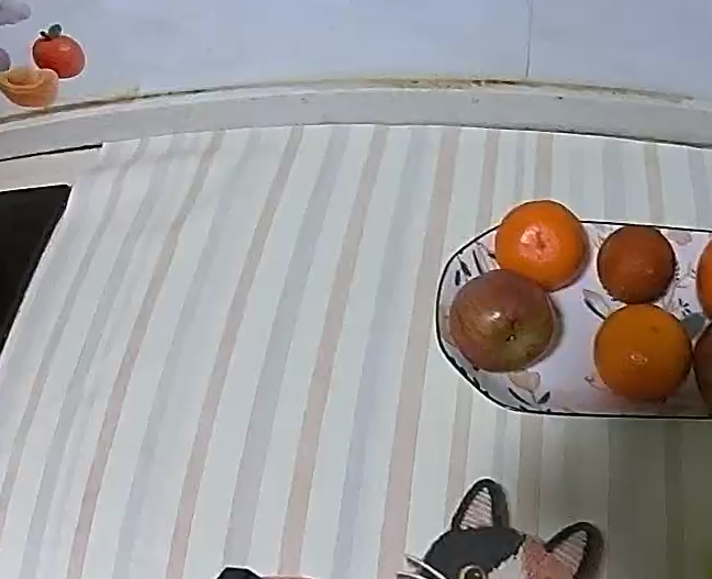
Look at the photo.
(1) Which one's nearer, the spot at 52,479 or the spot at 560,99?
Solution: spot at 52,479
